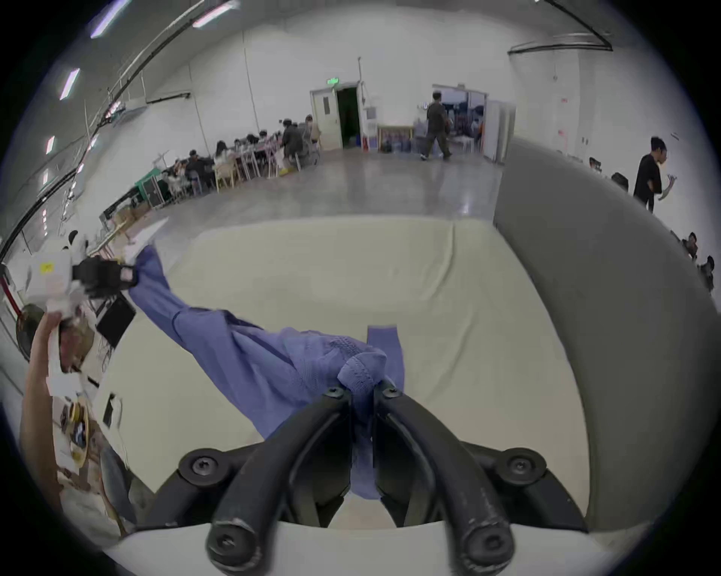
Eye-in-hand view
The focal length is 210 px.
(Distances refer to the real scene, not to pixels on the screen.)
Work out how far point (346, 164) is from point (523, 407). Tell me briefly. Straight-line distance, point (346, 164) to point (523, 407): 4997 mm.
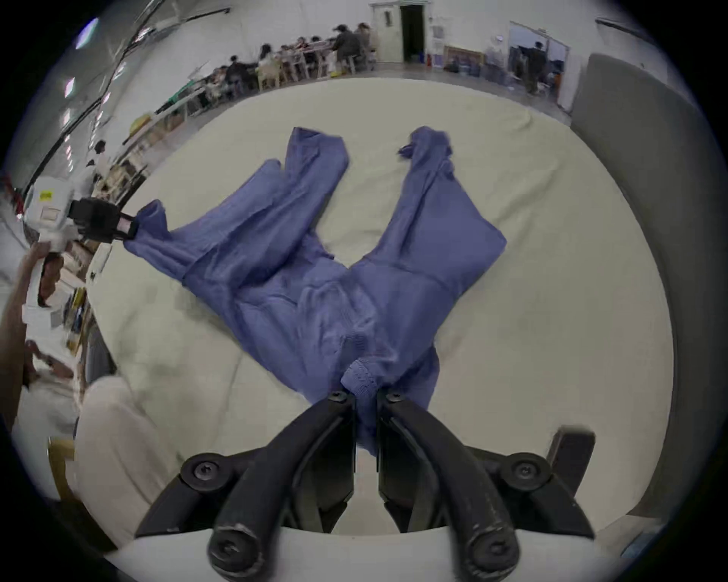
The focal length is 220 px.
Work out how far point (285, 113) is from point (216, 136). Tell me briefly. Straight-line distance, point (285, 113) to point (216, 136): 331 mm.
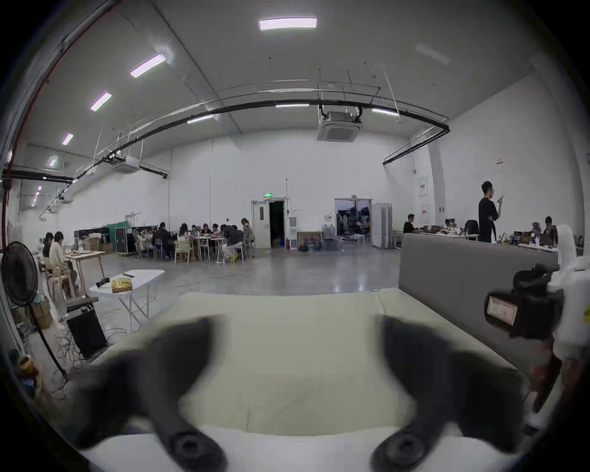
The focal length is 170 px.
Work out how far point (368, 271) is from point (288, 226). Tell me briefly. Straight-line distance, point (368, 271) to point (288, 226): 4003 mm.
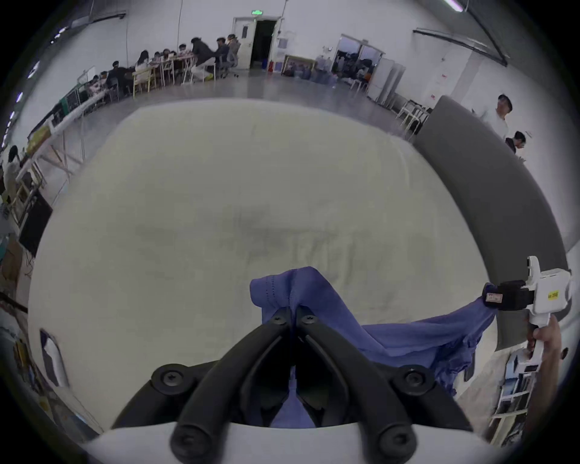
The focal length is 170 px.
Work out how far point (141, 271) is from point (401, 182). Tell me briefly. Straight-line distance, point (141, 271) to point (401, 182): 882 mm.
